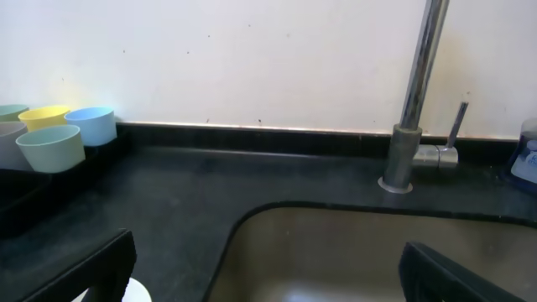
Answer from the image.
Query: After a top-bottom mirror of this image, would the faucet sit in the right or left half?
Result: right
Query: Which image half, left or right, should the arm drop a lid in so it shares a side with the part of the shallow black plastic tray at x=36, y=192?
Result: left
